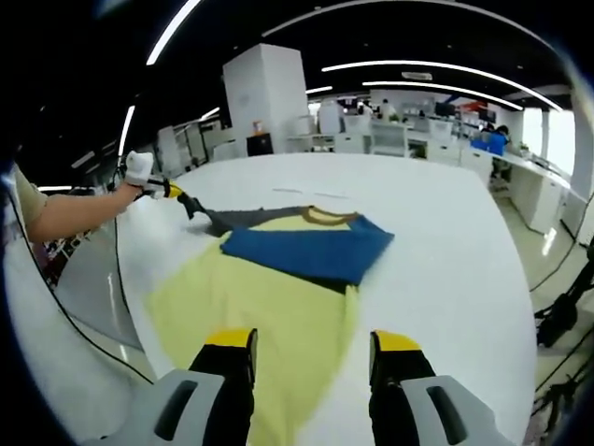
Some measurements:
**Question:** What distance separates the surface at (359, 142) from the camera? Use feet. Number only.
**Answer:** 7.3

**Question:** How far does the camera sit from the surface at (309, 140)? Use feet. Number only.
**Answer:** 10.0

**Question:** What is the true 3D distance from the surface at (359, 142) to the surface at (327, 348)? Use feet. Number only.
**Answer:** 8.0

**Question:** Determine whether the surface at (281, 343) or the surface at (446, 196) is closer to the camera.
**Answer:** surface at (281, 343)

**Question:** Hey, which is nearer the camera, the surface at (327, 348) or the surface at (348, 137)?
**Answer:** surface at (327, 348)

**Question:** In three-dimensional space, how far apart are the surface at (309, 140) and the surface at (348, 137)? Use feet. Number only.
**Answer:** 3.1

